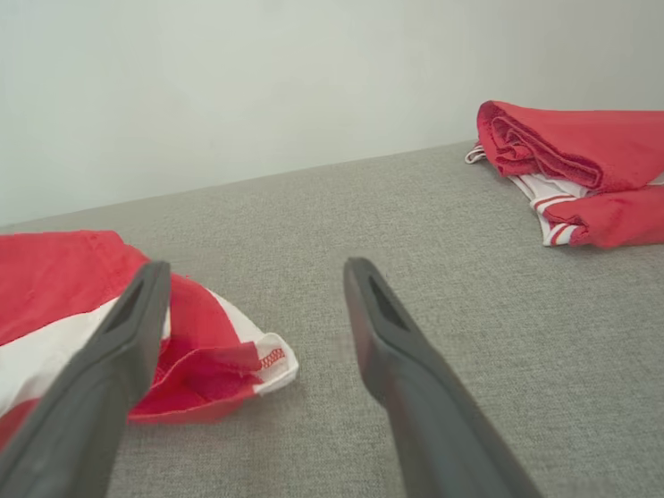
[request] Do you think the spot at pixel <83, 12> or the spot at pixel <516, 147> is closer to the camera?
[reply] Out of the spot at pixel <83, 12> and the spot at pixel <516, 147>, closest to the camera is the spot at pixel <516, 147>.
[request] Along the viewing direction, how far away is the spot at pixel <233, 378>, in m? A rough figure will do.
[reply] The spot at pixel <233, 378> has a depth from the camera of 0.19 m.
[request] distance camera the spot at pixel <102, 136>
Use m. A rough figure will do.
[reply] The estimated depth of the spot at pixel <102, 136> from the camera is 0.58 m.
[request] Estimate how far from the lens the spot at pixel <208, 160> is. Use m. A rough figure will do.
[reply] In this image, the depth of the spot at pixel <208, 160> is roughly 0.61 m.
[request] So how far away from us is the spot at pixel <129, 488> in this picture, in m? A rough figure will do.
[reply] In this image, the depth of the spot at pixel <129, 488> is roughly 0.17 m.
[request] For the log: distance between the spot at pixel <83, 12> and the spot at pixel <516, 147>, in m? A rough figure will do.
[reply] The spot at pixel <83, 12> and the spot at pixel <516, 147> are 0.51 m apart.
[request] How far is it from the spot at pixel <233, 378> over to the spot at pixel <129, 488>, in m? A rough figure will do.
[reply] The Euclidean distance from the spot at pixel <233, 378> to the spot at pixel <129, 488> measures 0.06 m.
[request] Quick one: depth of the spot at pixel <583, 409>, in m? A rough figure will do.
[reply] The z-distance from the camera to the spot at pixel <583, 409> is 0.19 m.
